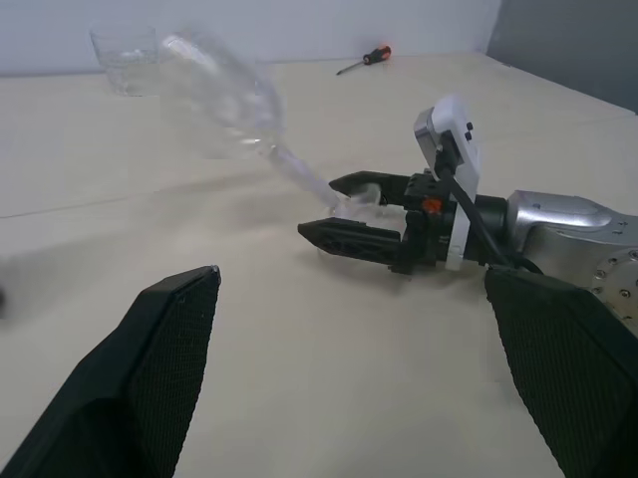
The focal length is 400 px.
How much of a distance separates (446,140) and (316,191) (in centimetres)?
11.1

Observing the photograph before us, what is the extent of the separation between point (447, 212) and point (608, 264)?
9.7 centimetres

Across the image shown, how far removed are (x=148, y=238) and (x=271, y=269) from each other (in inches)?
4.47

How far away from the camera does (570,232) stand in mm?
238

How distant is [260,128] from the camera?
276 millimetres

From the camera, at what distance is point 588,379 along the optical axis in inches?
2.56

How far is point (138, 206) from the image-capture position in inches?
14.52

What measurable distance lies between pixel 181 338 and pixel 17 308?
268mm

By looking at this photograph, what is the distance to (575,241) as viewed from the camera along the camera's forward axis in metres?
0.23

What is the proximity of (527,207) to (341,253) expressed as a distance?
13.0 centimetres

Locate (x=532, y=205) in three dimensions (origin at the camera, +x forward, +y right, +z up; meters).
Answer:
(0.256, 0.139, 0.023)

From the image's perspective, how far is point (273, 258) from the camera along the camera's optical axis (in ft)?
1.06

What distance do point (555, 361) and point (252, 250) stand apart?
27.7cm

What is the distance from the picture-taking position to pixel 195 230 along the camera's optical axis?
34.6 centimetres

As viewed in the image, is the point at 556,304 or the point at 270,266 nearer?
the point at 556,304

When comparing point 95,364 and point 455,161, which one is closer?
point 95,364

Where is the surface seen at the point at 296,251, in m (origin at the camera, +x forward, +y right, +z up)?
(0.333, -0.021, -0.009)

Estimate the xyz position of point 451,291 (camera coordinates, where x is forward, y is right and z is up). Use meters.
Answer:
(0.306, 0.101, -0.040)

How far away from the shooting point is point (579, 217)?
24.4 centimetres

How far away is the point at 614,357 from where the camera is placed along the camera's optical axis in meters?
0.06

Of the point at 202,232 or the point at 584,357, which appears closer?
the point at 584,357
